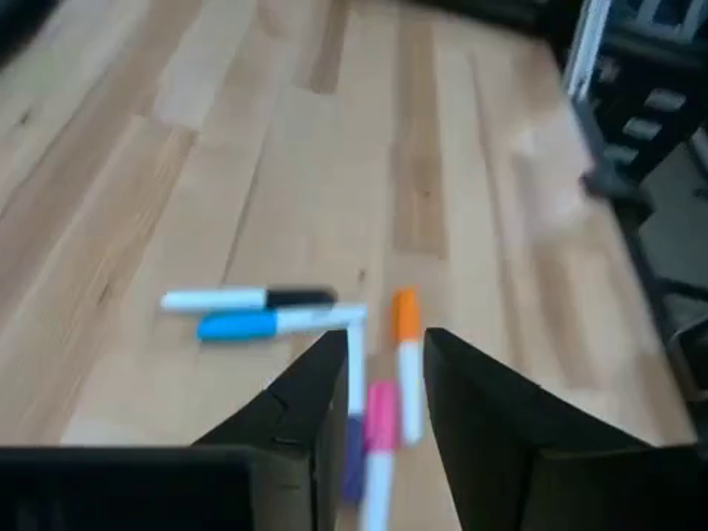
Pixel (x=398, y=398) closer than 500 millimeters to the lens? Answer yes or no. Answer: yes
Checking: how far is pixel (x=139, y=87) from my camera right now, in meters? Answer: 0.339
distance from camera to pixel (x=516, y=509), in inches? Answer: 2.5
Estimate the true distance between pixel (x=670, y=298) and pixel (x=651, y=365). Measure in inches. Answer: 2.5
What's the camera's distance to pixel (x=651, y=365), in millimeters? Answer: 294
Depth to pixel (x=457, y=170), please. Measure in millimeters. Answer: 367
